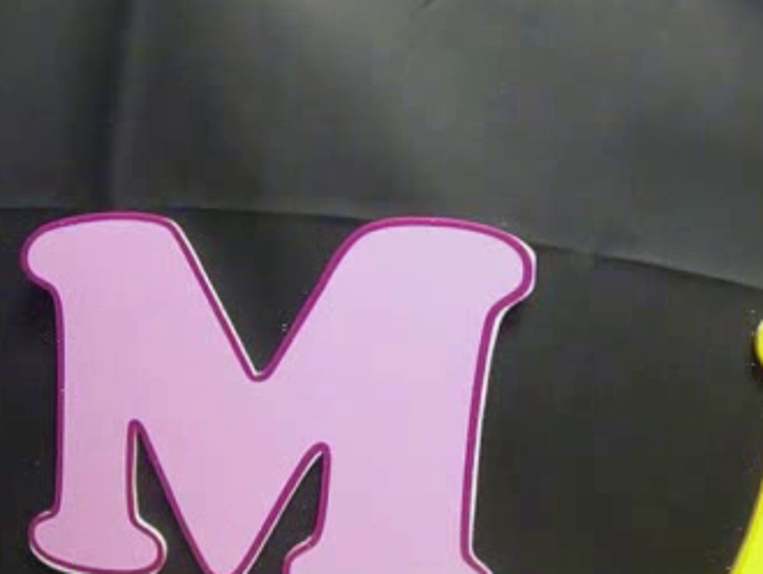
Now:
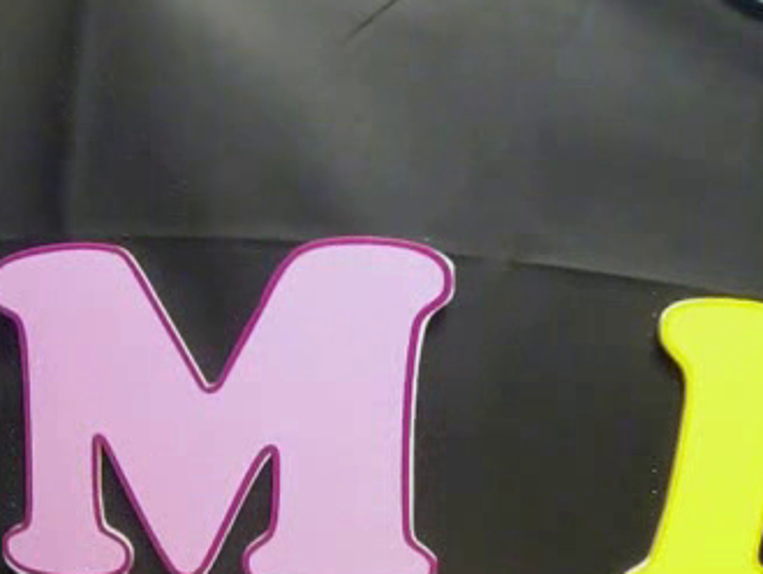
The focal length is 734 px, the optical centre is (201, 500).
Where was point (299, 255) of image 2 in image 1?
[363, 235]
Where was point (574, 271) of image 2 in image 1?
[665, 270]
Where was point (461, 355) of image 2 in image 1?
[536, 355]
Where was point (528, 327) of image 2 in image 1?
[611, 329]
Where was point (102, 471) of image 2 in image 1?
[138, 459]
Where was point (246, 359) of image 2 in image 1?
[299, 347]
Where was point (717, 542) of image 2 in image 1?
out of view
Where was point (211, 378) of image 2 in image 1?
[260, 365]
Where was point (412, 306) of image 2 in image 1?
[486, 298]
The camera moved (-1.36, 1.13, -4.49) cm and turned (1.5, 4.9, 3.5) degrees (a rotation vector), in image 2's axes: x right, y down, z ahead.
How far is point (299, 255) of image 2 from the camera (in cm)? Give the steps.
In image 1: (363, 235)
Lens distortion: too large to triangulate
Depth ≈ 47.6 cm
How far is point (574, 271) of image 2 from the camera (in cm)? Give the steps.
In image 1: (665, 270)
Lens distortion: too large to triangulate
Depth ≈ 44.4 cm
